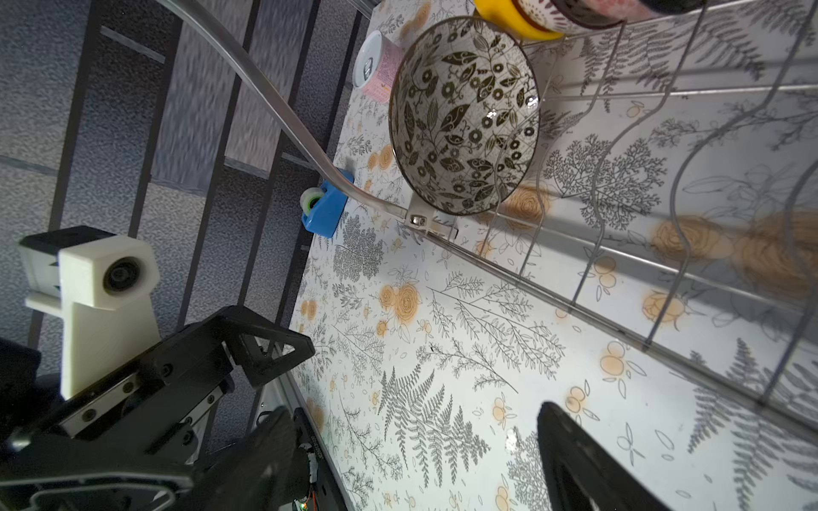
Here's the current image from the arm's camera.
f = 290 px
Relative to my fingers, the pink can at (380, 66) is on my left.
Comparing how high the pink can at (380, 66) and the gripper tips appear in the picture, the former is higher.
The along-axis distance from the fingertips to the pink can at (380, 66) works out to 39.2 cm.
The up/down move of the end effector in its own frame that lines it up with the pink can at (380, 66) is 13.1 cm up.
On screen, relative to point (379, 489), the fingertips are higher.
